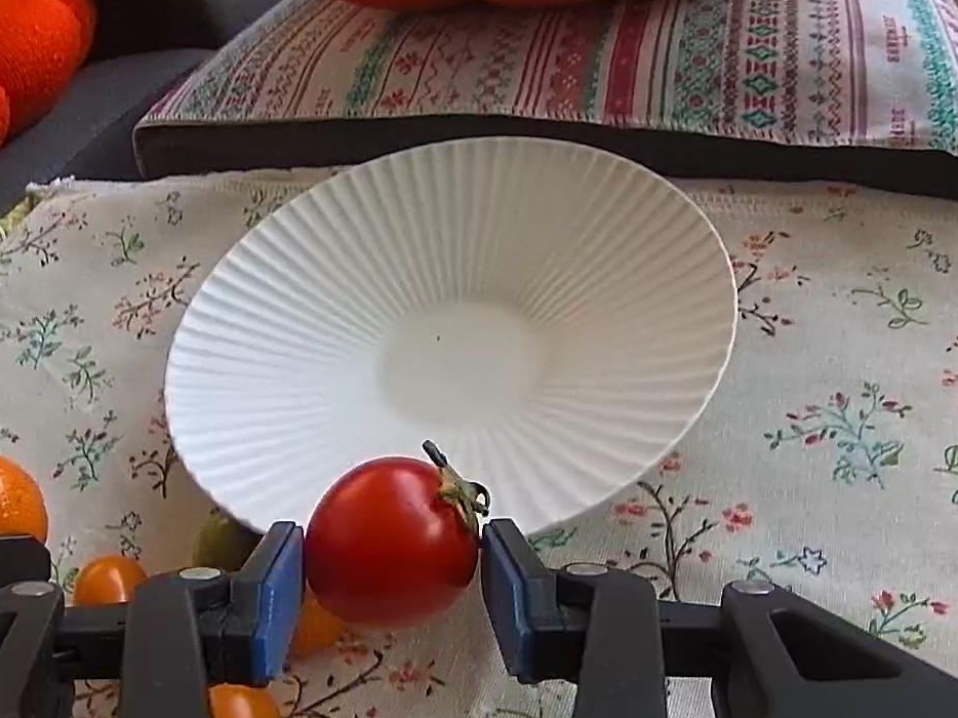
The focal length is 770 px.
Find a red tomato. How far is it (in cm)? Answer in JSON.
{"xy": [394, 527], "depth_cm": 13.4}
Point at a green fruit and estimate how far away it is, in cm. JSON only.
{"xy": [223, 546], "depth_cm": 25.0}
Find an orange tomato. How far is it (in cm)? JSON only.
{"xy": [245, 713], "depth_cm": 20.5}
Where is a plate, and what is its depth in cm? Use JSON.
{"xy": [530, 306], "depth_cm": 30.8}
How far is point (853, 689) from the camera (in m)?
0.06
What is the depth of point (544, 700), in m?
0.20
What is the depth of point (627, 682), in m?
0.07
